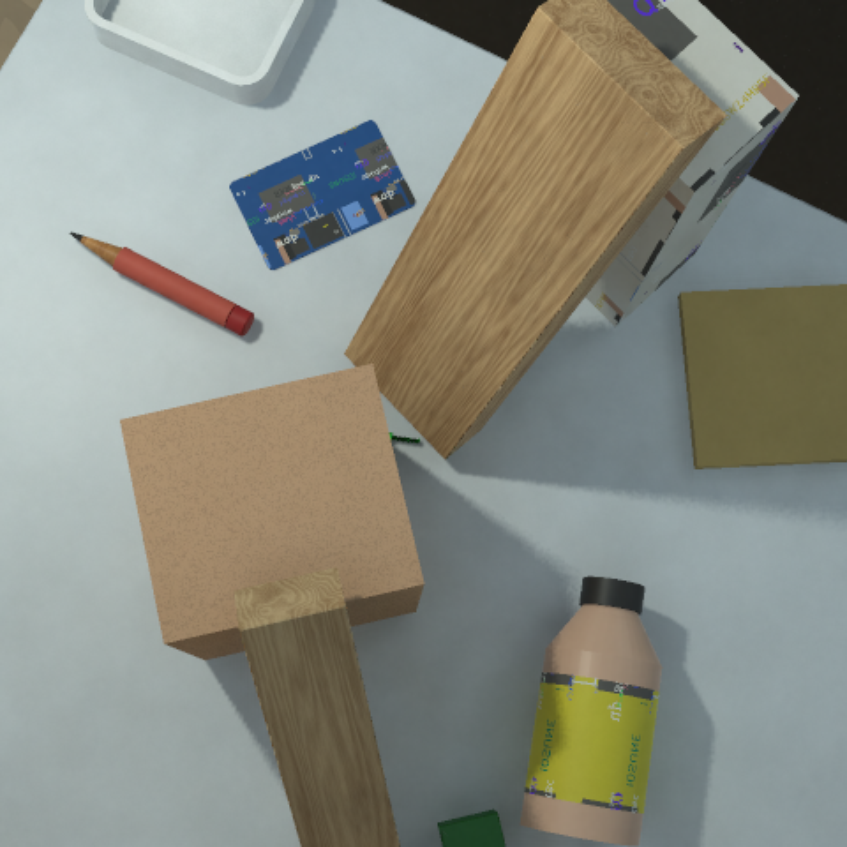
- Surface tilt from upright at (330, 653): 44°
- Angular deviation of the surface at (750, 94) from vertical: 90°
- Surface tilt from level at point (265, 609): 44°
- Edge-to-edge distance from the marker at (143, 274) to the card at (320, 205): 27 mm
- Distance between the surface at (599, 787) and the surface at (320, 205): 329 mm
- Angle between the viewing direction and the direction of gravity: 12°
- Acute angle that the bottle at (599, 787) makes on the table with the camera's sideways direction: 81°
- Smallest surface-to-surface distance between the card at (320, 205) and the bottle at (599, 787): 216 mm
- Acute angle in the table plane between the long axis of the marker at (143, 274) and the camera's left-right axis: 28°
